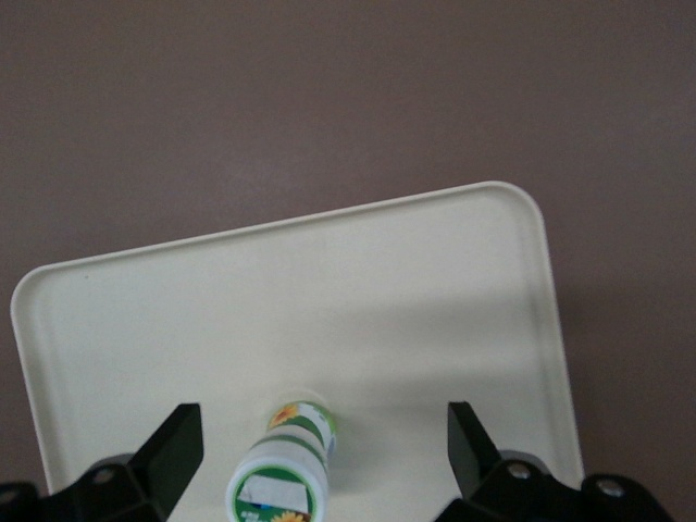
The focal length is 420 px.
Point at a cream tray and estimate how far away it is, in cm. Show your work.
Pixel: (326, 295)
Edges: (36, 430), (559, 332)
Apparent size = √((559 − 36)² + (430 − 332)²) = 532 px
Actual size ≈ 38.7 cm
Distance from the camera = focal length × actual size / apparent size = 420 × 38.7 / 532 = 30.6 cm
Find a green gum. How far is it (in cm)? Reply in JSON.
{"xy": [281, 473], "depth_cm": 22.3}
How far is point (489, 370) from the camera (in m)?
0.293
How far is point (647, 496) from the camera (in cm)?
8.7
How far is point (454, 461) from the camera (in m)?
0.131
